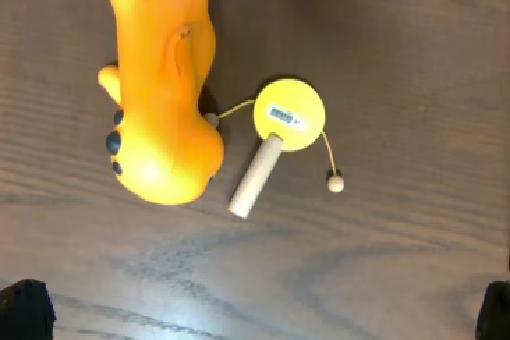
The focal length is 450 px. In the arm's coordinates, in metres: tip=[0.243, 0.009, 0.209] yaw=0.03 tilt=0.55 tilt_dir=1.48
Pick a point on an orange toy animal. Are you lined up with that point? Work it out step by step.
Orange toy animal: pixel (163, 142)
Going straight down, the gripper lands at: (232, 223)
Offset right in the image ≈ -0.040 m
Offset up in the image ≈ 0.049 m
Image right, in the arm's axes = (cos(yaw), sin(yaw)) = (cos(0.03), sin(0.03)) = (1.000, 0.030)
Image up, in the arm's axes = (-sin(yaw), cos(yaw)) = (-0.030, 1.000)
Move = offset right · image right + offset up · image up = -0.040 · (1.000, 0.030) + 0.049 · (-0.030, 1.000) = (-0.041, 0.048) m
Target = tip + move = (0.243, 0.009) + (-0.041, 0.048) = (0.202, 0.057) m
Distance to move = √((-0.041)² + 0.048²) = 0.063 m
Lined up (within 0.02 m)? 0.063 ≥ 0.02, so no
